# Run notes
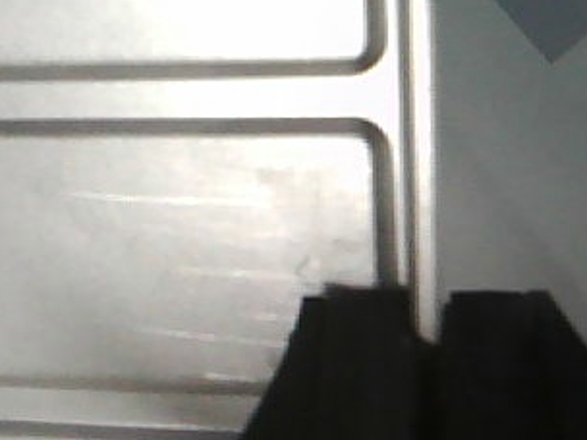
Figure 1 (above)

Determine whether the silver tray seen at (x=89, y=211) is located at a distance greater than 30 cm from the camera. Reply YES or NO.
NO

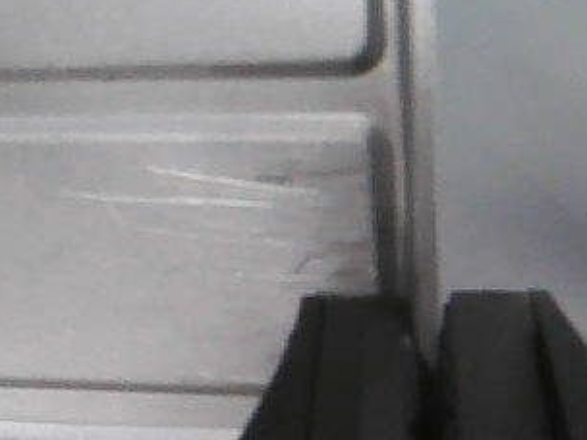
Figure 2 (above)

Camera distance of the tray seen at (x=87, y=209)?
14.0 cm

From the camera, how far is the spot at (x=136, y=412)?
14.9 cm

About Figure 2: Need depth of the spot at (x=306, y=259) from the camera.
13.0 cm

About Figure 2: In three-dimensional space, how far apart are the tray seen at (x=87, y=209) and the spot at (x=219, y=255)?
2.0 cm

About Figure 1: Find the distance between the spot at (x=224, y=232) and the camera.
13.1 cm

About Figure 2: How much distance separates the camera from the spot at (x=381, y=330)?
10.0 cm

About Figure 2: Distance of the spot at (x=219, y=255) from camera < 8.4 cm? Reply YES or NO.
NO

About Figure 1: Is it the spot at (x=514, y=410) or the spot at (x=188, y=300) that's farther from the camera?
the spot at (x=188, y=300)

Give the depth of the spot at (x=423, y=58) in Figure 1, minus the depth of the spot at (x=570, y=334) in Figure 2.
2.3 cm

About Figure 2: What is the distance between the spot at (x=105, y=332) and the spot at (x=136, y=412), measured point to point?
1.3 cm

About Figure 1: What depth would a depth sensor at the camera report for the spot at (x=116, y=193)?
13.3 cm

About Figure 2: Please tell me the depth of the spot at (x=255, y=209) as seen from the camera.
13.1 cm

